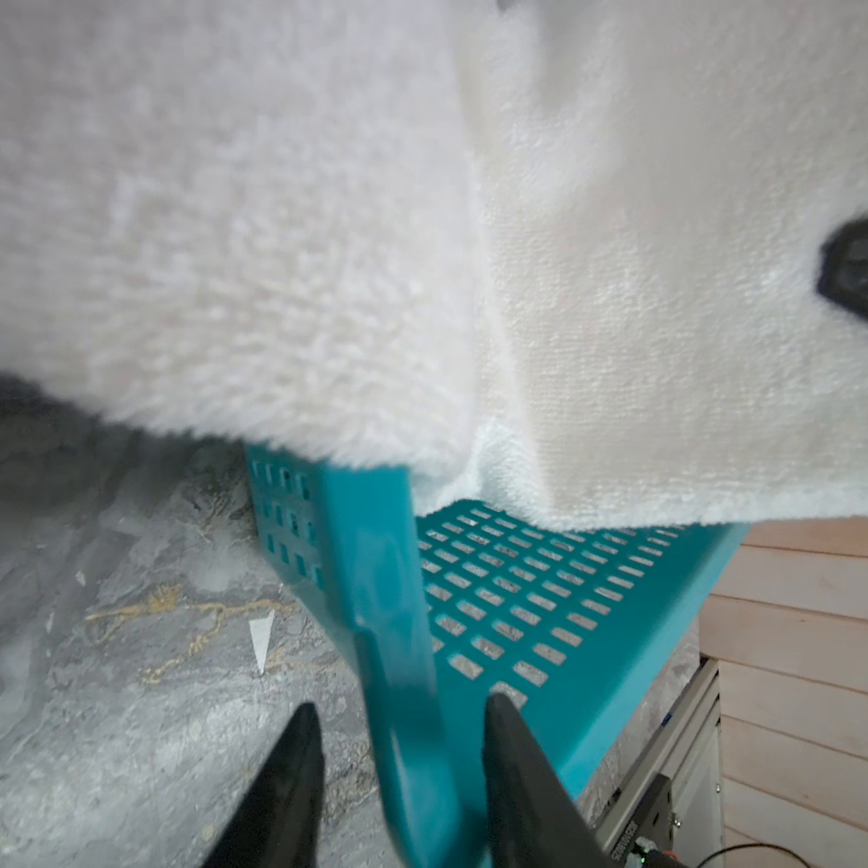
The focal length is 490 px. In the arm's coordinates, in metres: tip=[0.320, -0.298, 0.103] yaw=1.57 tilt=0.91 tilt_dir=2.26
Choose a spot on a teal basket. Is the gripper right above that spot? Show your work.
Teal basket: pixel (461, 604)
Where the gripper would land: (200, 629)
Gap right in the picture ≈ 0.050 m
Gap up in the picture ≈ 0.010 m
Picture right, in the arm's axes = (cos(yaw), sin(yaw)) = (cos(1.57), sin(1.57)) = (0.001, 1.000)
Picture up, in the arm's axes = (-sin(yaw), cos(yaw)) = (-1.000, 0.001)
Move = gap right × picture right + gap up × picture up = 0.050 × (0.001, 1.000) + 0.010 × (-1.000, 0.001) = (-0.010, 0.050) m
Goal = tip + move = (0.320, -0.298) + (-0.010, 0.050) = (0.310, -0.248) m
Distance to move = √((-0.010)² + 0.050²) = 0.051 m
Lined up (within 0.02 m)? 0.051 ≥ 0.02, so no
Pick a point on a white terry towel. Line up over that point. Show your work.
White terry towel: pixel (215, 215)
Where the gripper would land: (200, 629)
Gap right in the picture ≈ -0.046 m (measured parallel to the ground, though from here the point appears right of the landing spot)
Gap up in the picture ≈ 0.071 m
Picture right, in the arm's axes = (cos(yaw), sin(yaw)) = (cos(1.57), sin(1.57)) = (0.001, 1.000)
Picture up, in the arm's axes = (-sin(yaw), cos(yaw)) = (-1.000, 0.001)
Move = gap right × picture right + gap up × picture up = -0.046 × (0.001, 1.000) + 0.071 × (-1.000, 0.001) = (-0.071, -0.046) m
Goal = tip + move = (0.320, -0.298) + (-0.071, -0.046) = (0.249, -0.344) m
Distance to move = √((-0.071)² + (-0.046)²) = 0.085 m
Lined up before the move (within 0.02 m)? 0.085 ≥ 0.02, so no
